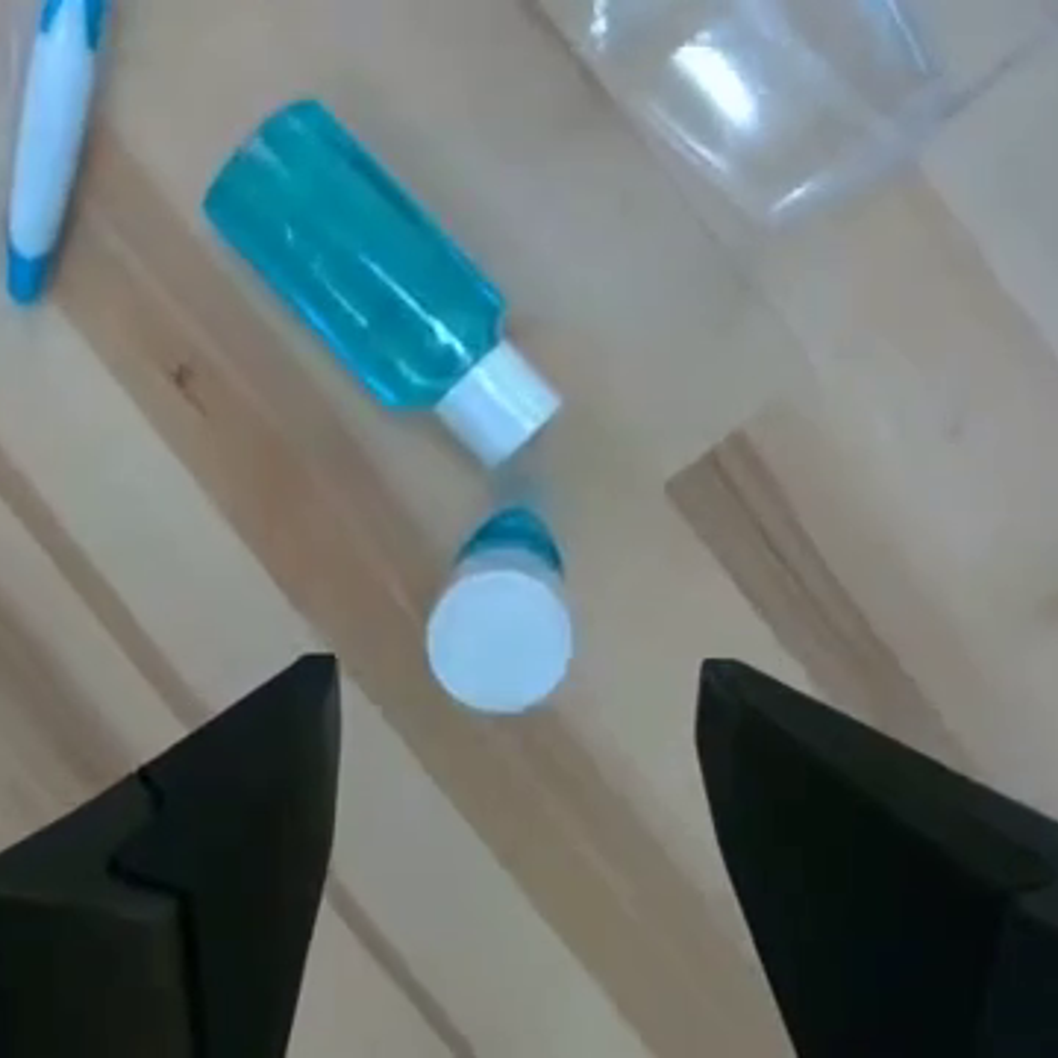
**If the robot grabbed the white cap at (498, 407) when it meant to grab the blue bottle at (315, 216), did it err to the left or right?**
Right.

**An arrow in the image starts at the blue bottle at (315, 216) and ends at the white cap at (498, 407). Ignoring vertical movement, which way does it point, right or left?**
Right.

**If the gripper ignored the item closer to the image's bottom edge, which of the white cap at (498, 407) or the blue bottle at (315, 216) would it pick?**
The blue bottle.

